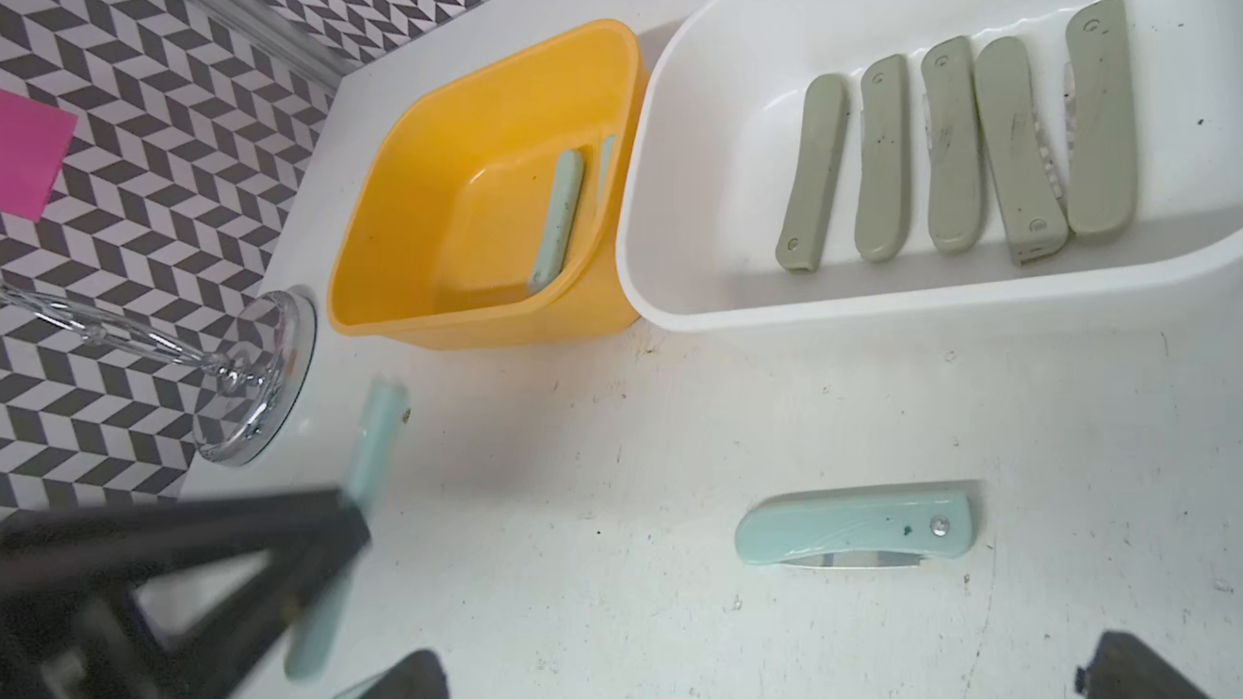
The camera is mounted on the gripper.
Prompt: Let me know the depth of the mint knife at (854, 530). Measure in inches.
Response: 9 inches, roughly.

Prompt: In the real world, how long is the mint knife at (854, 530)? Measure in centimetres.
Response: Maybe 10 centimetres.

